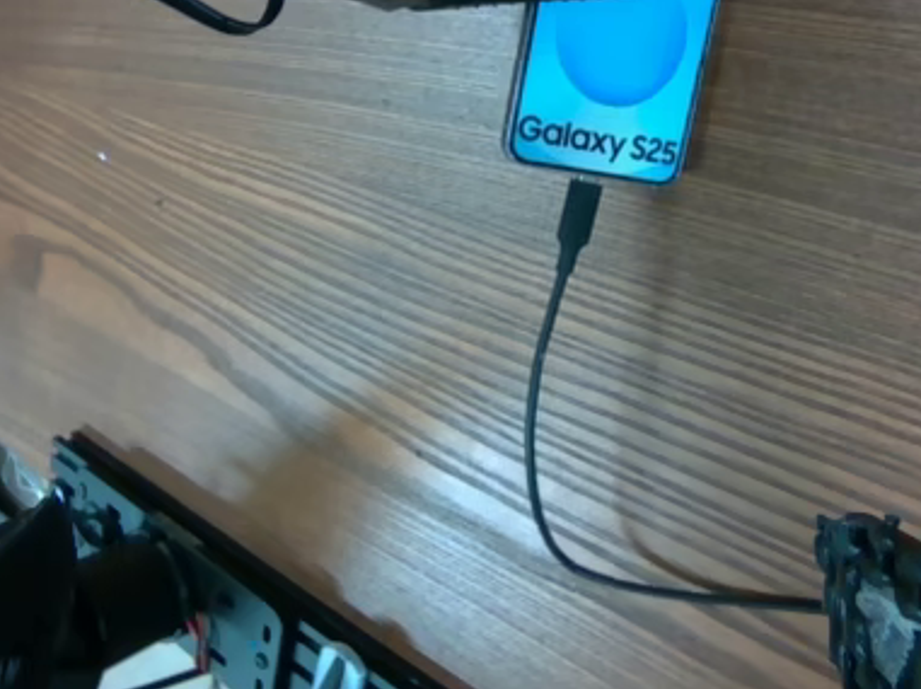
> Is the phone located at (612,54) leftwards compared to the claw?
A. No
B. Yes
A
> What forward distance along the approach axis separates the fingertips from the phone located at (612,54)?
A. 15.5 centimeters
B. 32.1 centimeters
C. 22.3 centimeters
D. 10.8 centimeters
C
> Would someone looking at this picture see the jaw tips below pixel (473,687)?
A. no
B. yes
A
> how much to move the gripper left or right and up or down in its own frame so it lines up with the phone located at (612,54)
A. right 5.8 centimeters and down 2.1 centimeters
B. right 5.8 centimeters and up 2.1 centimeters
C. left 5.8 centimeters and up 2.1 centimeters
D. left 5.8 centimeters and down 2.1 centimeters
B
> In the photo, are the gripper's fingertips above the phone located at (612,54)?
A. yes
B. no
B
